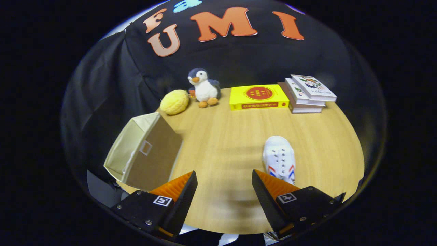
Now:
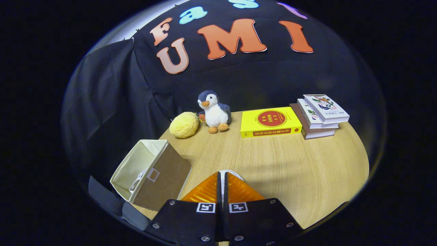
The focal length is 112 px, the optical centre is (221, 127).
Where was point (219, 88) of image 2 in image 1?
[209, 67]
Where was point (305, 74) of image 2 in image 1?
[294, 57]
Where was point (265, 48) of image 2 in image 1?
[256, 33]
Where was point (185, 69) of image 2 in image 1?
[176, 51]
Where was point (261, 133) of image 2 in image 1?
[249, 105]
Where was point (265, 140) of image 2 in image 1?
[254, 112]
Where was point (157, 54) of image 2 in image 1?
[149, 40]
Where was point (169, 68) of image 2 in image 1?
[160, 51]
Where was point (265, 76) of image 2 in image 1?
[254, 56]
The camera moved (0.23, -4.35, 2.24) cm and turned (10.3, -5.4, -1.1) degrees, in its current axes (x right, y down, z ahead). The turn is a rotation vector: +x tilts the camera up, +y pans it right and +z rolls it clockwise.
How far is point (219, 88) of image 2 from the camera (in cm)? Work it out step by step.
Match in image 1: (209, 67)
Lens distortion: too large to triangulate
Depth by eye: about 71.5 cm
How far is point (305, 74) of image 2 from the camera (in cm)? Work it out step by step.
Match in image 1: (294, 57)
Lens distortion: too large to triangulate
Depth by eye: about 43.6 cm
